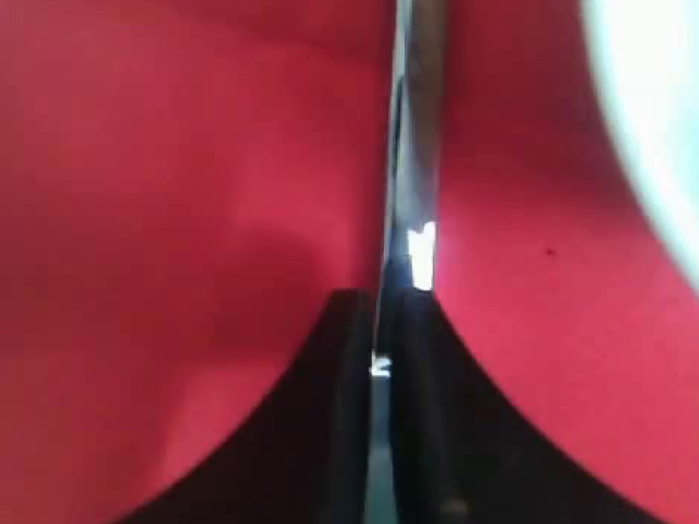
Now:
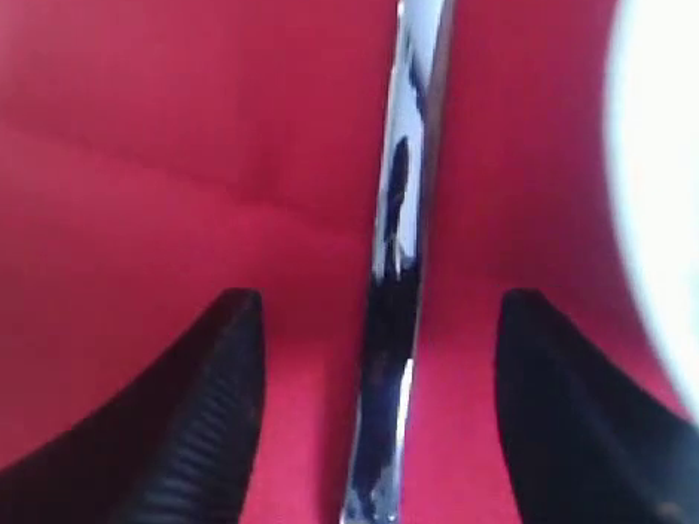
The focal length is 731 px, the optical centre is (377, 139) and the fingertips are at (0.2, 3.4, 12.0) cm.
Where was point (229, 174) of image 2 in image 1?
[246, 12]
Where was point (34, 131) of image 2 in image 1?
out of view
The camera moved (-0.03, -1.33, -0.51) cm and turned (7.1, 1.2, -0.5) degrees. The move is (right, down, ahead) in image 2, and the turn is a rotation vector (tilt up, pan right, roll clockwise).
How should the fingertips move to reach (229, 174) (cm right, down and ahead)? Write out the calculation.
Same point in image 1: (246, 12)
Lens distortion: small
Without the rotation = (246, 12) rotated by (-7.1, -1.2, 0.5) degrees = (233, 102)
Shift in y = 102 − 174 = -72 px
Pixels from centre = 102 − 139 = -37 px
Depth = (focal length × move down − pixels from centre × move ahead) / shift = (731 × (-1.33) − (-37) × (-0.51)) / (-72) = (-972.23 − 18.87) / (-72) = -991.1 / (-72) = 13.8 cm
Right of the camera = (x − centre x) × depth / focal length = (229 − 377) × 13.8 / 731 = -2.8 cm
Down from the camera = (y − centre y) × depth / focal length = (174 − 139) × 13.8 / 731 = 0.7 cm
From the fingertips = (right, down, depth) − fingertips = (-2.8, 0.7, 13.8) − (0.2, 3.4, 12.0) = (-3.0, -2.7, 1.8) cm
Would the fingertips close on that exact spot? no
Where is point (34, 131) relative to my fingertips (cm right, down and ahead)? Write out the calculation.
Same point in image 1: out of view, so can't triangulate
Depth ≈ 13.6 cm
Right of the camera = (x − centre x) × depth / focal length = (34 − 377) × 13.6 / 731 = -6.4 cm
Down from the camera = (y − centre y) × depth / focal length = (131 − 139) × 13.6 / 731 = -0.1 cm
From the fingertips = (right, down, depth) − fingertips = (-6.4, -0.1, 13.6) − (0.2, 3.4, 12.0) = (-6.6, -3.5, 1.6) cm
Would the fingertips close on that exact spot? no
